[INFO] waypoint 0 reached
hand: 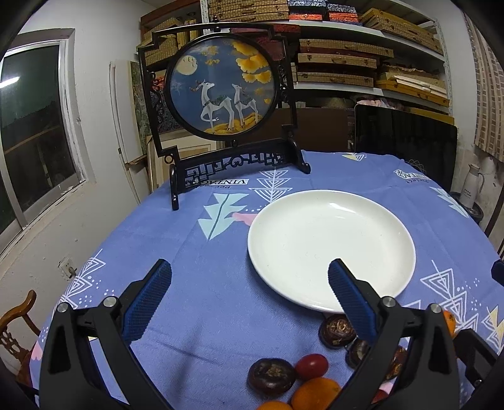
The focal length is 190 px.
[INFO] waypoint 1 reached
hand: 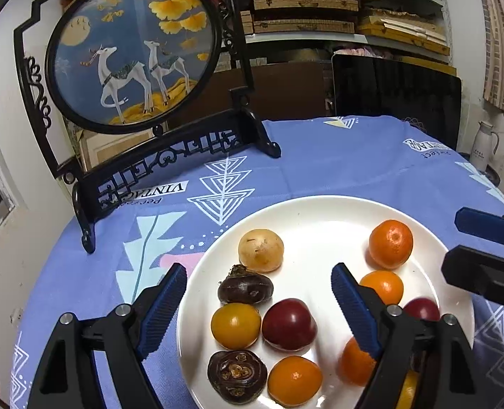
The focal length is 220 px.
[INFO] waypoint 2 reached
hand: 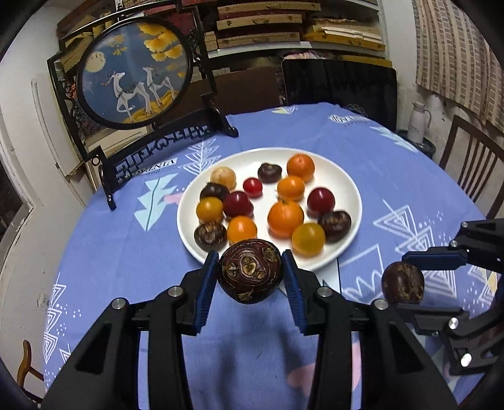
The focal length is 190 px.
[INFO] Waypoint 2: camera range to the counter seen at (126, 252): 10.3 inches
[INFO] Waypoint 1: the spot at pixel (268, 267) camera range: 7.5 inches
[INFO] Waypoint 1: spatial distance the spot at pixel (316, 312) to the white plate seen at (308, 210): 4.4 inches
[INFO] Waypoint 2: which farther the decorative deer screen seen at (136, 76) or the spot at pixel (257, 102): the spot at pixel (257, 102)
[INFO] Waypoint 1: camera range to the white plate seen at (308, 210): 9.2 inches
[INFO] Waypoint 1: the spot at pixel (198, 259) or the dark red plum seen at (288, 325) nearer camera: the dark red plum seen at (288, 325)
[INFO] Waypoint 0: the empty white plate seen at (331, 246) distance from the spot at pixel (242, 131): 14.4 inches
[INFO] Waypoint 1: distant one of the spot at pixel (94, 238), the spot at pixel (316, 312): the spot at pixel (94, 238)
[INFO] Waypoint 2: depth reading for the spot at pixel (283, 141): 17.4 inches
